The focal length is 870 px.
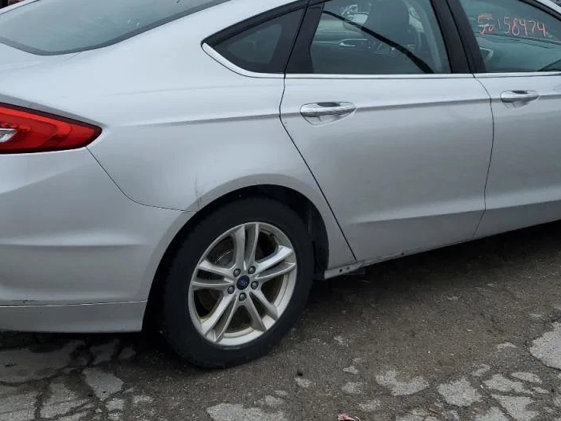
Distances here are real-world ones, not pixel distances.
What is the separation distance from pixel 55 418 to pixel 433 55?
223 cm

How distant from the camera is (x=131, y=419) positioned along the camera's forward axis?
3120 millimetres

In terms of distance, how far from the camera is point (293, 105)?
3.35 metres

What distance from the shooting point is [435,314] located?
13.5 feet

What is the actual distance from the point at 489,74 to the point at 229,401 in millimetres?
1966

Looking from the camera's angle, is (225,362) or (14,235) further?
(225,362)

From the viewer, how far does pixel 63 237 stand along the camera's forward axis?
2.91 metres

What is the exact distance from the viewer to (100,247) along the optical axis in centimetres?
297

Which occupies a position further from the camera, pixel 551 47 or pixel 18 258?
pixel 551 47

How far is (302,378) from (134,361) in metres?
0.68

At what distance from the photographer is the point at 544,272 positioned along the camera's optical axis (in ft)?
15.4

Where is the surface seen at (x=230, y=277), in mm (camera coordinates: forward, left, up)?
(3329, 191, -255)

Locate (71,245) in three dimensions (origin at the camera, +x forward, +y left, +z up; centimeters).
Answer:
(293, 70, -12)

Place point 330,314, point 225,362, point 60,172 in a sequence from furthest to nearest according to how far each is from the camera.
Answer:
point 330,314 → point 225,362 → point 60,172

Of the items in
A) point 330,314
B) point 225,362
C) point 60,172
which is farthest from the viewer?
point 330,314

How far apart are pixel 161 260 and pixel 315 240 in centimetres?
75

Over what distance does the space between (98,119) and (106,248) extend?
0.44 m

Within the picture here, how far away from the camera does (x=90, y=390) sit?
130 inches

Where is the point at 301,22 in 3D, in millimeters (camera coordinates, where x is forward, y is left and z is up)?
(3504, -87, 769)

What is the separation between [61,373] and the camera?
3.41 m

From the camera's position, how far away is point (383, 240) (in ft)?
12.5

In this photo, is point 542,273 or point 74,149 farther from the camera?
point 542,273

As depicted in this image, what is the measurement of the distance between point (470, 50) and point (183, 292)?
1.85m
